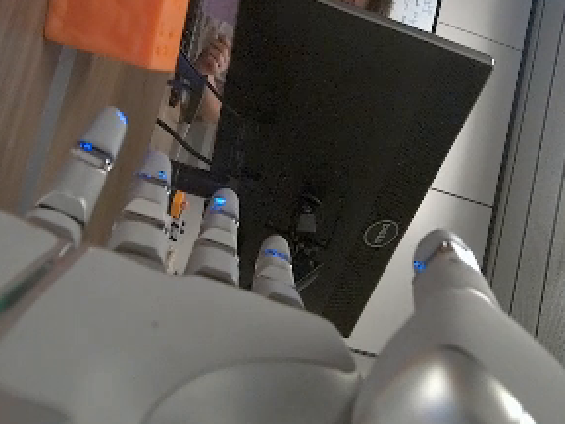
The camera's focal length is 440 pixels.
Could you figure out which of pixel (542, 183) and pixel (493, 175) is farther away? Pixel (493, 175)
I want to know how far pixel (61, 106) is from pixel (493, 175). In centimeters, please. 327.1cm
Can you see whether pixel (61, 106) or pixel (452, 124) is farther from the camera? Pixel (452, 124)
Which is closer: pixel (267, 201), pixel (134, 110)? Pixel (134, 110)
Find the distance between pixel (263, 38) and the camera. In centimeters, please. 66.9cm
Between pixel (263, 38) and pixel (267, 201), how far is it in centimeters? 29.3cm
